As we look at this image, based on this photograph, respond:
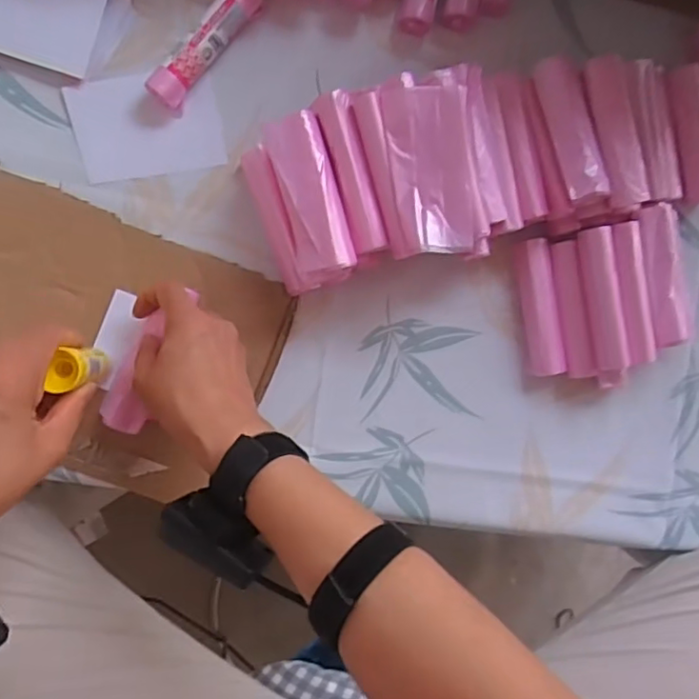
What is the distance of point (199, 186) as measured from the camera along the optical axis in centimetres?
50.0

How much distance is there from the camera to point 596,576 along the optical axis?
1.038 m

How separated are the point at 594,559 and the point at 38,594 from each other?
90.1 cm

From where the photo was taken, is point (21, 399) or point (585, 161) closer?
point (21, 399)

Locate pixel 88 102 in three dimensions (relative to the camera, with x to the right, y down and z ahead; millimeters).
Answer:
(-209, -198, 481)

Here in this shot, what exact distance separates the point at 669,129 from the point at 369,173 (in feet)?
0.963

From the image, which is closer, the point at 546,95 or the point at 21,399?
the point at 21,399

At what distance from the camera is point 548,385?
1.813 ft

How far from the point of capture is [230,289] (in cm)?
50.5

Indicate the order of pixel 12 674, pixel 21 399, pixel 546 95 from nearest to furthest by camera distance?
pixel 21 399
pixel 12 674
pixel 546 95

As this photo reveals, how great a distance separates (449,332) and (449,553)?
2.008 ft

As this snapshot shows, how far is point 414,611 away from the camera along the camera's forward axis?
289 mm

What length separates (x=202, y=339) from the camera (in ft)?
1.322

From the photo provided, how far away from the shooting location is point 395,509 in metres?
0.526

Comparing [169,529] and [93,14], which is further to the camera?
[93,14]

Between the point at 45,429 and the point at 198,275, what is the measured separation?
18.5 centimetres

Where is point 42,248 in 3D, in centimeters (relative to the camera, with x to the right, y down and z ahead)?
(-24.2, -8.0, 47.4)

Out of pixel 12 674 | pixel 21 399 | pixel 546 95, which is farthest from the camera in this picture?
pixel 546 95

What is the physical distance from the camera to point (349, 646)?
30.9cm

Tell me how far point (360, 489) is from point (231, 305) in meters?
0.193

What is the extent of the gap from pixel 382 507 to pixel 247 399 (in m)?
0.192

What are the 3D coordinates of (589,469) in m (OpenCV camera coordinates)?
(0.223, 0.112, 0.559)

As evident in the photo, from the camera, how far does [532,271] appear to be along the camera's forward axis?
1.726ft
